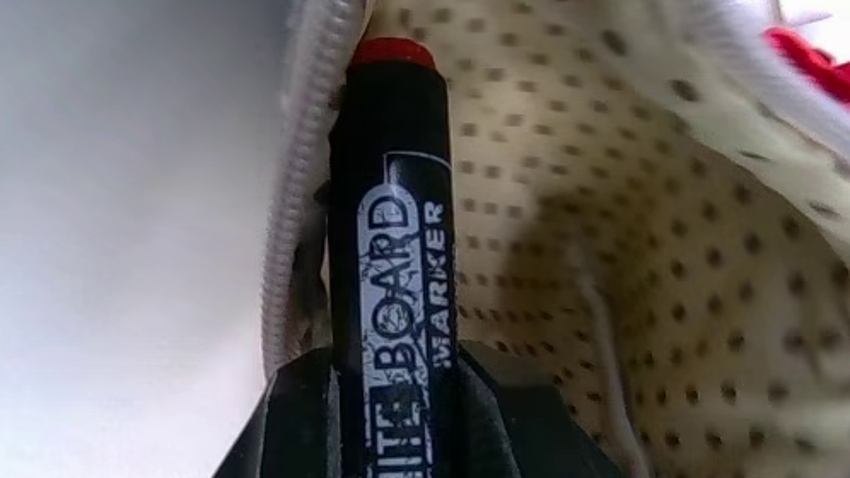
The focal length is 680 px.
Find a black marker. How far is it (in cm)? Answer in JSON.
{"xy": [390, 198], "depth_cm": 8.9}
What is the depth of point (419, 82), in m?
0.10
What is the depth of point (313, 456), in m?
0.07
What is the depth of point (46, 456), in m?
0.17
